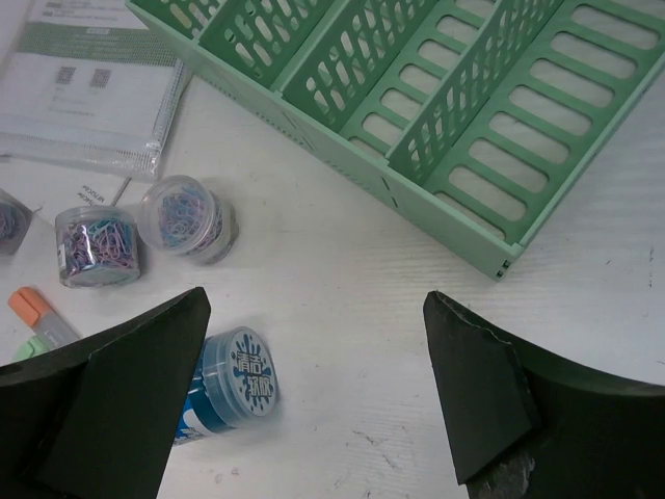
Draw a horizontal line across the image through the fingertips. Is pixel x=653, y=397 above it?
no
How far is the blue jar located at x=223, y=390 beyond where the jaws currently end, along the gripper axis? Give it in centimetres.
1.1
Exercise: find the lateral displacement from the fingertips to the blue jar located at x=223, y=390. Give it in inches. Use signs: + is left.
+2.4
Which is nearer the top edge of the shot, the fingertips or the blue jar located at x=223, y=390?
the fingertips
